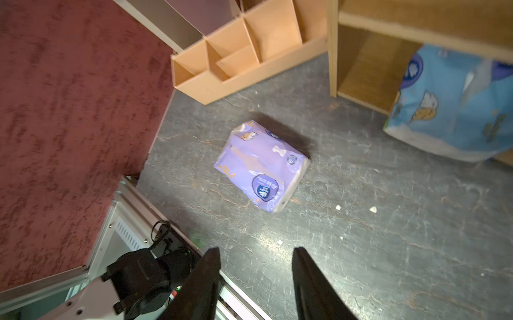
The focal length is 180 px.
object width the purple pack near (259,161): 14.1 cm
